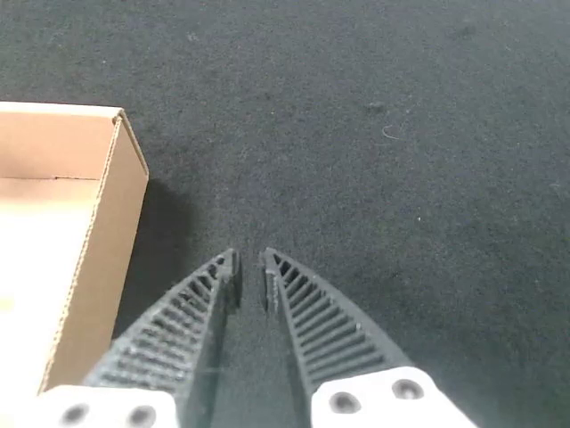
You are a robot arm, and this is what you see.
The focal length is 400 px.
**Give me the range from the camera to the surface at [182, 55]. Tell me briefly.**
27.2cm from the camera.

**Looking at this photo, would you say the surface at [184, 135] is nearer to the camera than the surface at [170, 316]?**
No

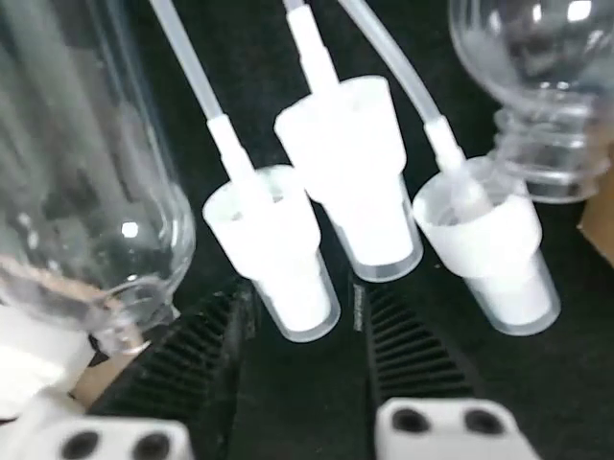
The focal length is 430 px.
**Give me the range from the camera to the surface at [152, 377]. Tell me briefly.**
9.1cm from the camera.

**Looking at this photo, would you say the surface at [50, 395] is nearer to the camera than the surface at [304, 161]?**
No

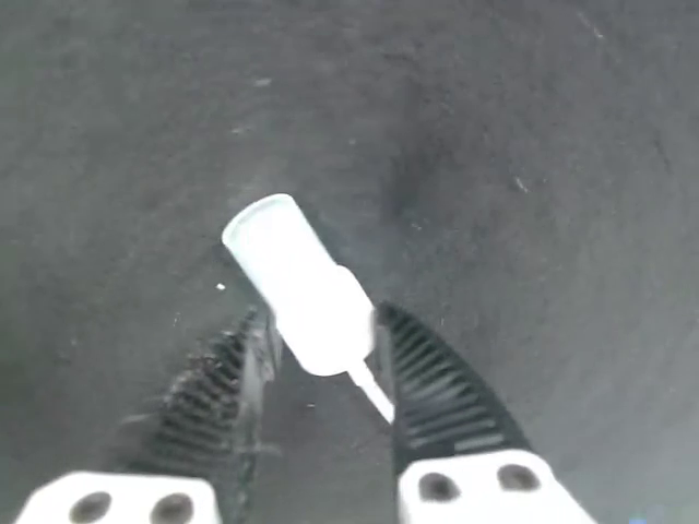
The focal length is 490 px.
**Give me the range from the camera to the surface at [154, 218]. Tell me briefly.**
10.8cm from the camera.

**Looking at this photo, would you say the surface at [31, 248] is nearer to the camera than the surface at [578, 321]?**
Yes

